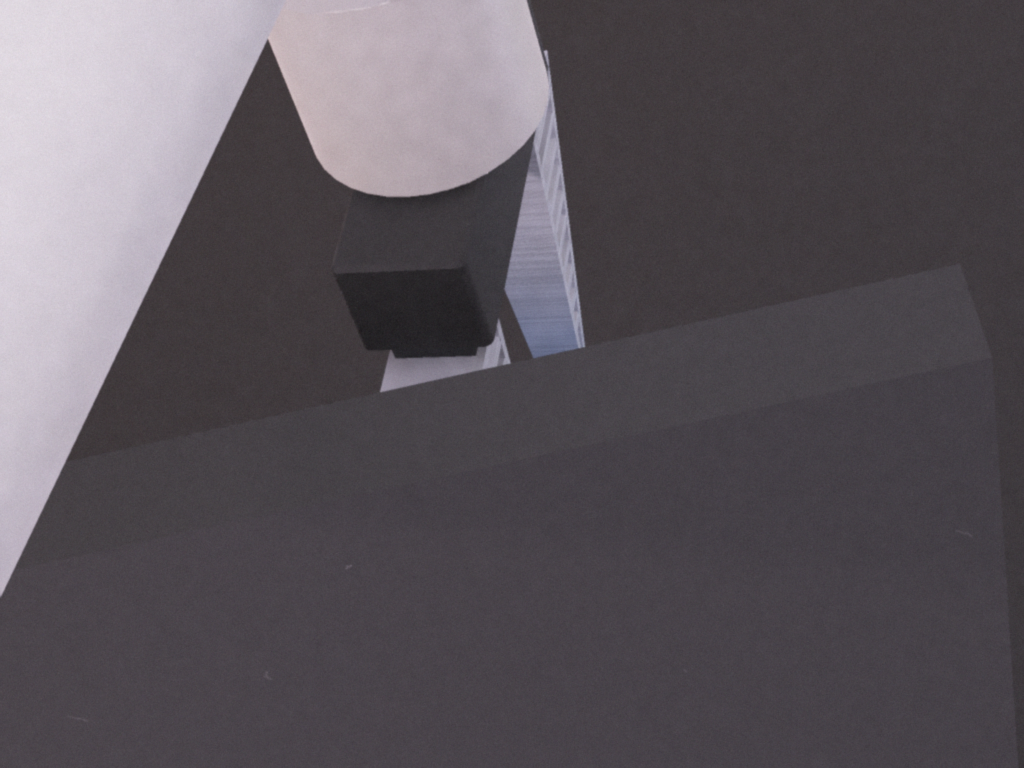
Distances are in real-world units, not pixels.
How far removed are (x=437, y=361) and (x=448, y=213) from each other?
0.04 m

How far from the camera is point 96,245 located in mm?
274

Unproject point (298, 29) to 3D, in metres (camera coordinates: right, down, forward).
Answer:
(-0.049, -0.081, 0.475)

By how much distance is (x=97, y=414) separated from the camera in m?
2.32

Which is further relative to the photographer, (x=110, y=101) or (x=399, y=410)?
(x=399, y=410)

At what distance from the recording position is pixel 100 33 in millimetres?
286

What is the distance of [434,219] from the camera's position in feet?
1.66

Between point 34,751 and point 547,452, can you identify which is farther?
point 34,751

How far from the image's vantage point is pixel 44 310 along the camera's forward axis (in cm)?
26.1

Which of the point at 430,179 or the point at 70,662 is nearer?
the point at 70,662

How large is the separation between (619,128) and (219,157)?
0.50 m

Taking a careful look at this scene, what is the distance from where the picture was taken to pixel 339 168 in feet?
1.68

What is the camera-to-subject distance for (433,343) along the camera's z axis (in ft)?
1.71

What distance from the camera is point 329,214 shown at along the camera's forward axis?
2.44 m

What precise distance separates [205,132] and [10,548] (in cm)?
8.4

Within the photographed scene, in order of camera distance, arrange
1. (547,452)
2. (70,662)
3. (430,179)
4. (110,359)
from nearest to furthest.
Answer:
(110,359)
(547,452)
(70,662)
(430,179)

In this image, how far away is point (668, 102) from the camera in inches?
96.15

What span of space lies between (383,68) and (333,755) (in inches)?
6.83

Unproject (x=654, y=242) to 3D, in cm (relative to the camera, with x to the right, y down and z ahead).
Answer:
(15.9, -15.7, 230.1)

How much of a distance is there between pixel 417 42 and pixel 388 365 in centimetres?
9.4

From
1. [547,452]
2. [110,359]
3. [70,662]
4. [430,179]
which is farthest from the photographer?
[430,179]

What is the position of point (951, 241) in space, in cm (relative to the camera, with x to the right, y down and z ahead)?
(46.9, -15.2, 220.7)
